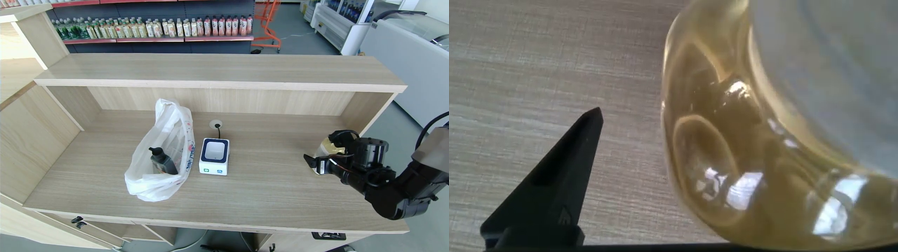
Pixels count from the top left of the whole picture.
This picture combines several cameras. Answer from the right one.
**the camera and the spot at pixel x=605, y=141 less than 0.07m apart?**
No

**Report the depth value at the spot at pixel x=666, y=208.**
0.16m

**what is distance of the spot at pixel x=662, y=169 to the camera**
0.17m

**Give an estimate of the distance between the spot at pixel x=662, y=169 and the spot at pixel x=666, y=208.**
0.03m

